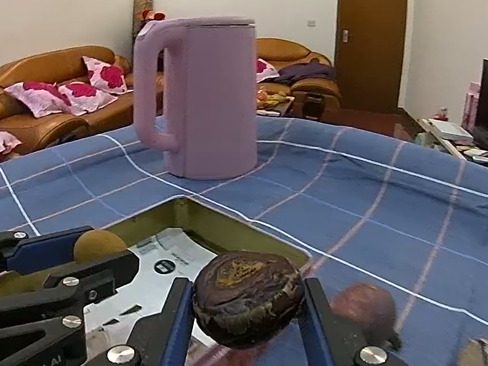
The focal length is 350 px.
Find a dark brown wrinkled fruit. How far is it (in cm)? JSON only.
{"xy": [246, 294], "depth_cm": 10.2}
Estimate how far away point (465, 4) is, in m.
2.08
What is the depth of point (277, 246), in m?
0.27
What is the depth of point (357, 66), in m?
3.97
